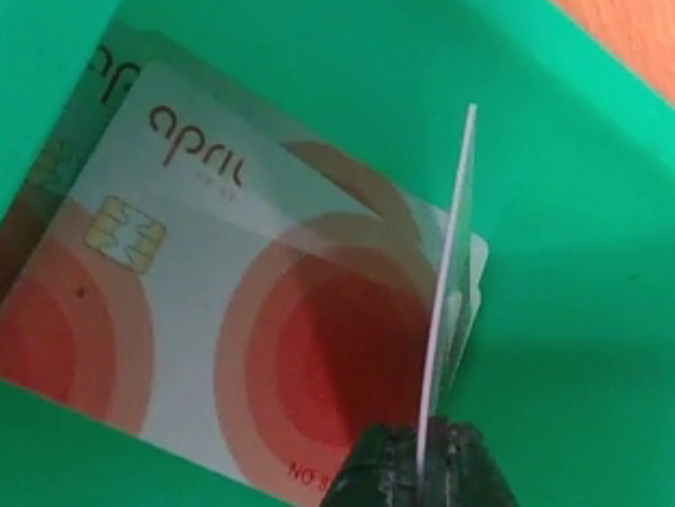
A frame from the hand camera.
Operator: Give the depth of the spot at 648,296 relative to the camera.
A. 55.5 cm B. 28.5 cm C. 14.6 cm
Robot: C. 14.6 cm
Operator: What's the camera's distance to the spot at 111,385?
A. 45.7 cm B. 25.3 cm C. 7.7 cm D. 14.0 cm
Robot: D. 14.0 cm
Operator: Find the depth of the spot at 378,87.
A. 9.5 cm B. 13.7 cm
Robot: B. 13.7 cm
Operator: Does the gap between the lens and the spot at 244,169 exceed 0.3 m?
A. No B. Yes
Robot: A. No
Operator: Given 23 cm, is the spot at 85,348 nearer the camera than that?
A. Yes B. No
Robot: A. Yes
